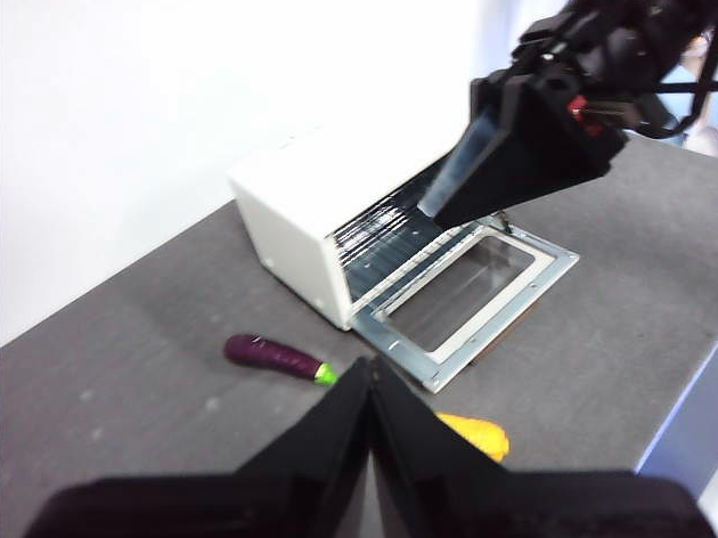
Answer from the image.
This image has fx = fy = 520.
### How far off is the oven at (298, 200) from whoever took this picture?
60.8 cm

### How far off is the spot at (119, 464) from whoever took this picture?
63.2 cm

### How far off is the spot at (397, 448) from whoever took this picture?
8.6 cm

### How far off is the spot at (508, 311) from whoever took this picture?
64.6 cm

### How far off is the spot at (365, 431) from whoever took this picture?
11.1 cm

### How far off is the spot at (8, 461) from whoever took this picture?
65.8 cm

